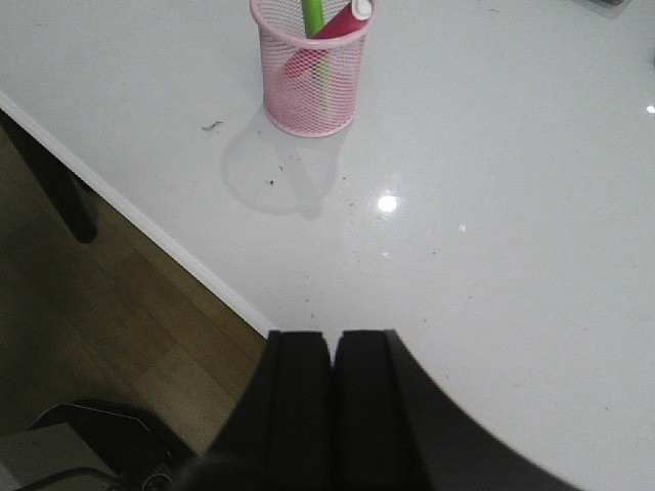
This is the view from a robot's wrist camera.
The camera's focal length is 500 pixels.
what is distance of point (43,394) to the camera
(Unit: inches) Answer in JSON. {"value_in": 42}
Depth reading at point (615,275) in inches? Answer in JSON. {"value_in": 15}
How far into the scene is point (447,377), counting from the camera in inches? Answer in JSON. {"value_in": 13}
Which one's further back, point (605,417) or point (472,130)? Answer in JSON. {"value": "point (472,130)"}
